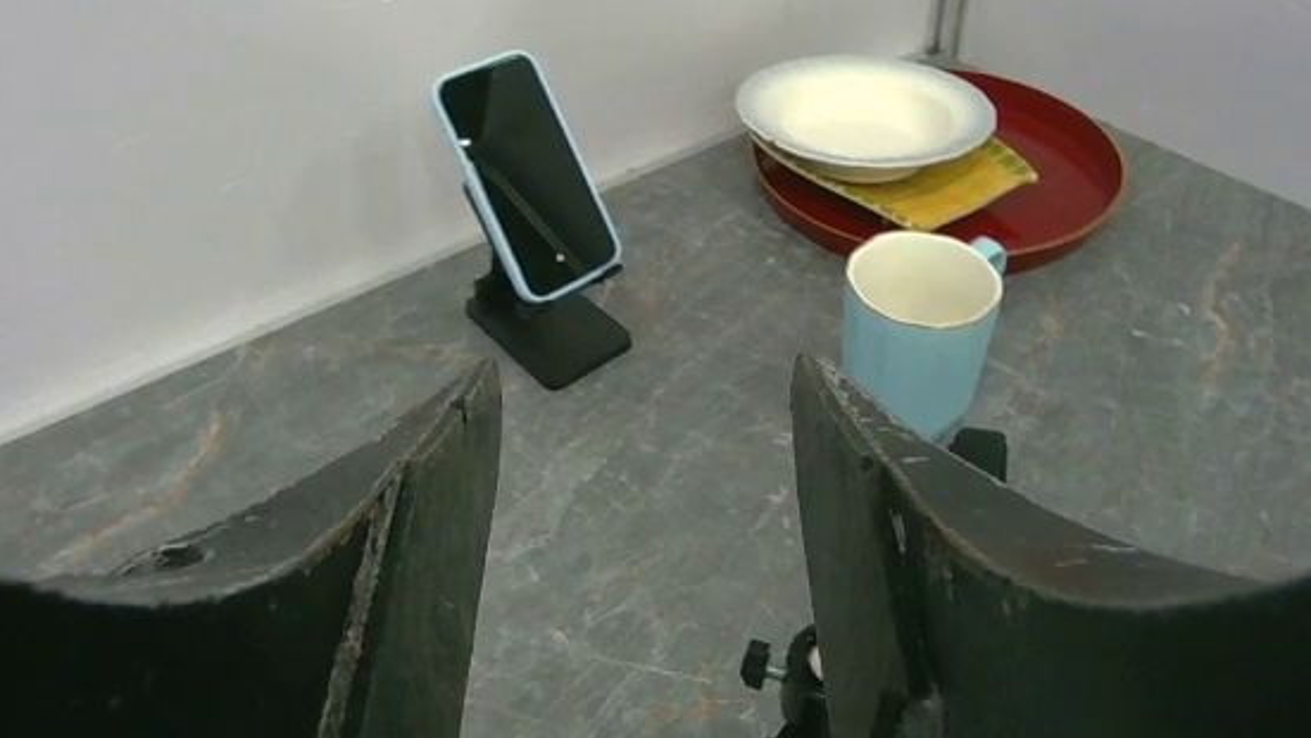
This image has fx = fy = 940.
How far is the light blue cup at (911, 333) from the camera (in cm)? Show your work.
Physical span ≈ 7.6 cm
Edges: (843, 327), (987, 341)
Apparent span = √((987 − 843)² + (341 − 327)²) = 145 px
Distance = focal length × physical span / apparent span = 940 × 7.6 / 145 = 49.3 cm
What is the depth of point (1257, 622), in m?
0.04
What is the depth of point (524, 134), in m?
0.58
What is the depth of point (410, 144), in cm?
70.6
